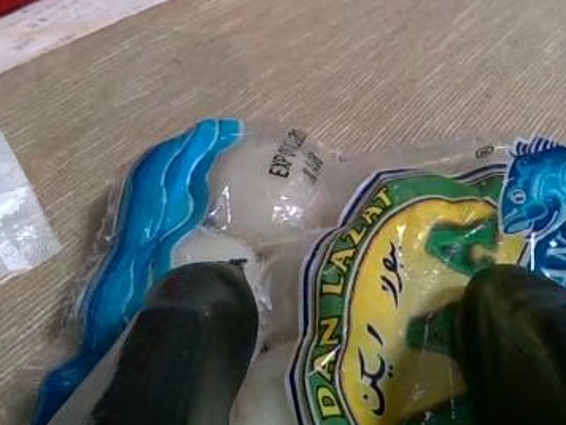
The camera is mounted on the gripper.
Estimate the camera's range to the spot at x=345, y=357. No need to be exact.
roughly 93 mm
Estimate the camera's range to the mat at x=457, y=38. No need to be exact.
roughly 200 mm
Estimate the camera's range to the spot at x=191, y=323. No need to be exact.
roughly 75 mm
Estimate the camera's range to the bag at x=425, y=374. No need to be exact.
roughly 93 mm
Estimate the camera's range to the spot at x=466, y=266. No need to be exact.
roughly 108 mm
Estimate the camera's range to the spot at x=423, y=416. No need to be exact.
roughly 89 mm
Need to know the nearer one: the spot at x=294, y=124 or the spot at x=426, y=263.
the spot at x=426, y=263
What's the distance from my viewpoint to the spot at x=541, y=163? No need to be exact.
roughly 122 mm
